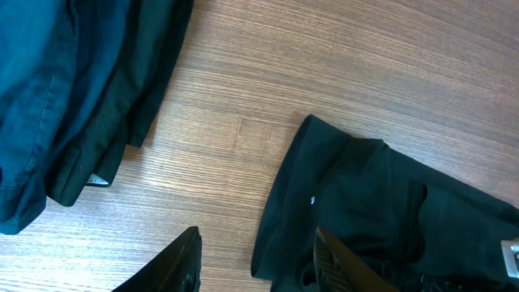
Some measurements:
What's the spacing between the jaw tips and the black fabric at (424, 226)? Measure in inches.
It's 13.1 inches.

